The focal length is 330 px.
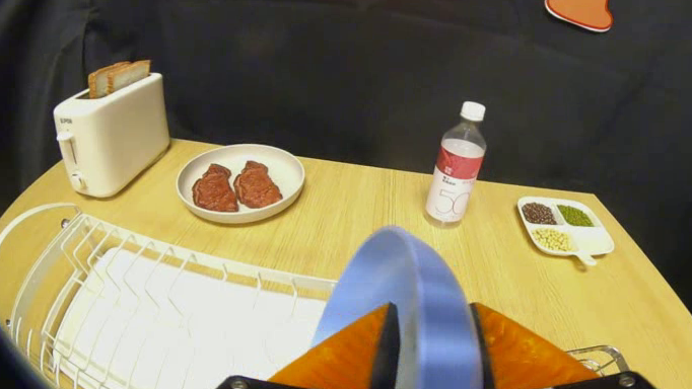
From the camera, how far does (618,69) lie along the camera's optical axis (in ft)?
1.479

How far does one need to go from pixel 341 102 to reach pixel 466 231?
362 mm

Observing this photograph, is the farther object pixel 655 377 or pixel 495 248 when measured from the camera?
pixel 495 248

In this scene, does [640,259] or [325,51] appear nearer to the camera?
[640,259]

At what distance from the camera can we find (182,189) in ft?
1.451

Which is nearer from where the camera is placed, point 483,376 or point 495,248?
point 483,376

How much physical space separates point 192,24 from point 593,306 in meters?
0.898

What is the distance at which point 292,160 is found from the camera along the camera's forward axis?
1.781ft

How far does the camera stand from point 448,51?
0.520 m

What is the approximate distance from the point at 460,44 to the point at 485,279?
454 millimetres

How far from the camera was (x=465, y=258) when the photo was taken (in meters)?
0.393

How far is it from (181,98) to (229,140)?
0.170m

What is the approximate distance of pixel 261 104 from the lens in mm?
650

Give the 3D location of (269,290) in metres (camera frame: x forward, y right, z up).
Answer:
(0.319, -0.081, -0.109)

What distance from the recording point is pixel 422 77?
56.0cm

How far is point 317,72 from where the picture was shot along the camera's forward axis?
1.940 ft

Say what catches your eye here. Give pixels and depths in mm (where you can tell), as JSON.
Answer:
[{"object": "wooden table", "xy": [644, 304], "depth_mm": 289}, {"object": "capped bottle", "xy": [457, 165], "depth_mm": 396}, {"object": "toaster", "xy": [112, 135]}, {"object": "white wire dish rack", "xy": [178, 313]}]

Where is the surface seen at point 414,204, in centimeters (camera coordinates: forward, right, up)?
(51.0, 10.6, -1.8)
